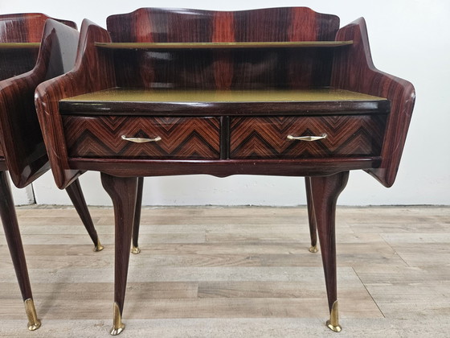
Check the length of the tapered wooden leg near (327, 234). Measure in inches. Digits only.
10.6
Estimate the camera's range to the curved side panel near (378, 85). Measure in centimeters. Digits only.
64.5
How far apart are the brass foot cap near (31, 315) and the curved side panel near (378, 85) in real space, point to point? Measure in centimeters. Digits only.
75.3
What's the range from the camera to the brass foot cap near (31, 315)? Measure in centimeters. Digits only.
74.7
